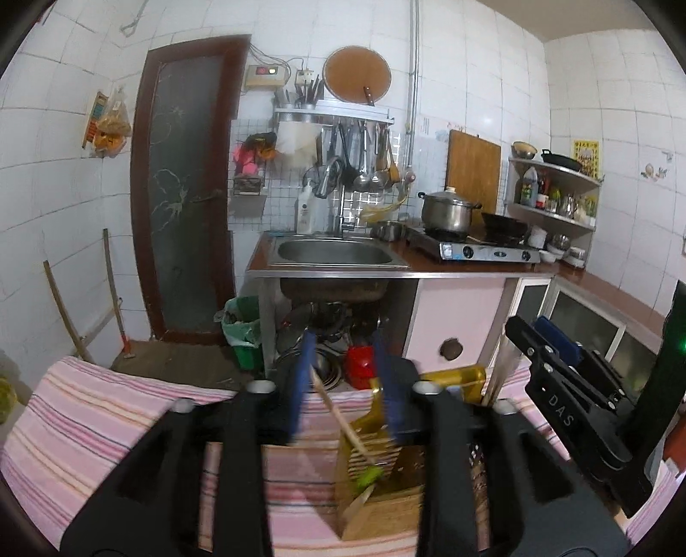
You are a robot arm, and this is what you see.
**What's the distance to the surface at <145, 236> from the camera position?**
123.9 centimeters

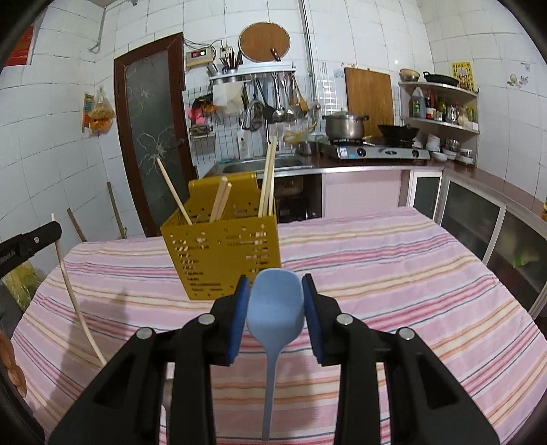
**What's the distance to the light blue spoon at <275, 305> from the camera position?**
9.8 centimeters

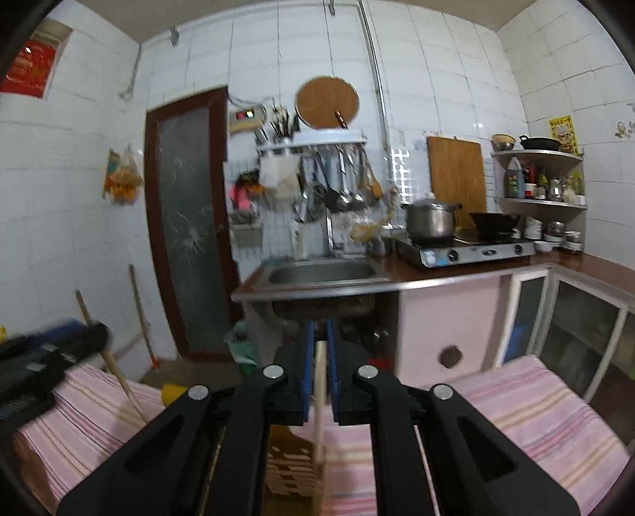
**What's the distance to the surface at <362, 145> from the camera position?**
123.5 centimeters

